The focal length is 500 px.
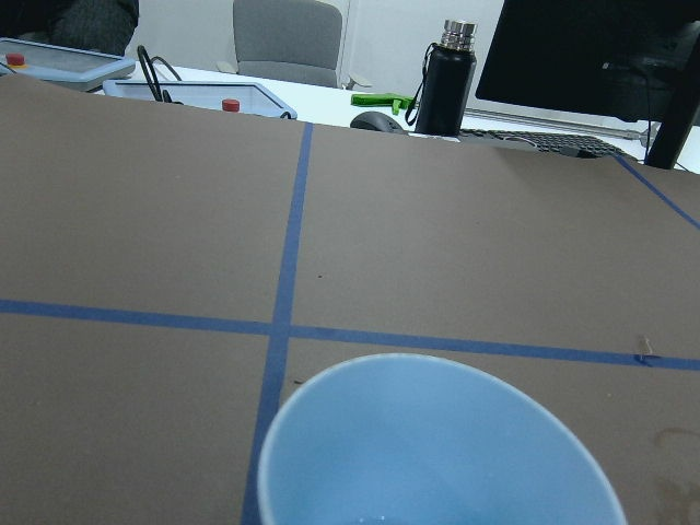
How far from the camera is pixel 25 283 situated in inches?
10.88

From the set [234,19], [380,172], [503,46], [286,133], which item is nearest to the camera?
[380,172]

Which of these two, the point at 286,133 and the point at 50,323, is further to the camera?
the point at 286,133

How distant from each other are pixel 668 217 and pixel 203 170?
18.03 inches

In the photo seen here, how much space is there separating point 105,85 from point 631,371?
2.992ft

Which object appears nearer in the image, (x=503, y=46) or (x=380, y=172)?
(x=380, y=172)

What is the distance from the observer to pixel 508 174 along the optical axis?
0.55m

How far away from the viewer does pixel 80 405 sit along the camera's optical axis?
0.699 feet

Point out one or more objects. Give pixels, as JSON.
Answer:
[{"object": "cup", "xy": [439, 450]}]

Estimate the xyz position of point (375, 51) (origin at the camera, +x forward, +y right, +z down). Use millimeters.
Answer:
(2314, 116, -958)

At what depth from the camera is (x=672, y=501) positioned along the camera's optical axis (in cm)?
21.4

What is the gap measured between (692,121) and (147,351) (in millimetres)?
768

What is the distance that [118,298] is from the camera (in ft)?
0.91

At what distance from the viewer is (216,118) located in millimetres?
574

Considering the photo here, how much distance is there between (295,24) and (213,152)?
5.651 ft

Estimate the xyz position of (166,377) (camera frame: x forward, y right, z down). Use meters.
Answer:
(0.233, -0.085, 0.054)

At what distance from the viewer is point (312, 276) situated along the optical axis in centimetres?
32.4

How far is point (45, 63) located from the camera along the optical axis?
0.94 metres
